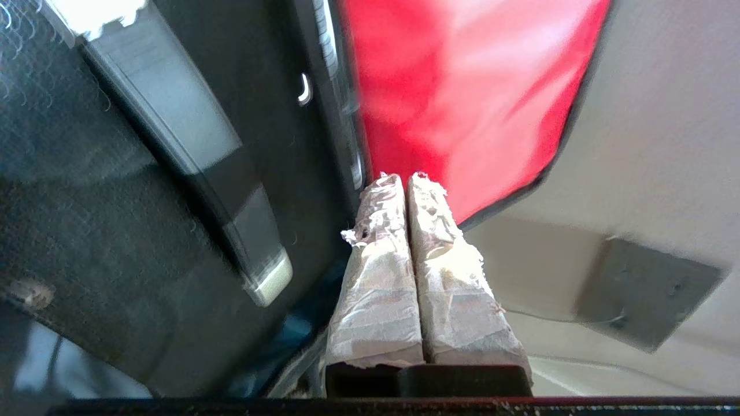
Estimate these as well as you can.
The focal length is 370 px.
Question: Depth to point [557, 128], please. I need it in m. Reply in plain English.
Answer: From the lens, point [557, 128] is about 0.292 meters away.

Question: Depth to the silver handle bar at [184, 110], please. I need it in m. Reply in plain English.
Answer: From the lens, the silver handle bar at [184, 110] is about 0.151 meters away.

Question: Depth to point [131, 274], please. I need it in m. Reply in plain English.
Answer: From the lens, point [131, 274] is about 0.165 meters away.

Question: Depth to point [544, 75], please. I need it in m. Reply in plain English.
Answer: From the lens, point [544, 75] is about 0.243 meters away.

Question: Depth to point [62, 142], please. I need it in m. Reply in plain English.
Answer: From the lens, point [62, 142] is about 0.128 meters away.

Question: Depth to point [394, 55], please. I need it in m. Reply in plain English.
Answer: From the lens, point [394, 55] is about 0.198 meters away.

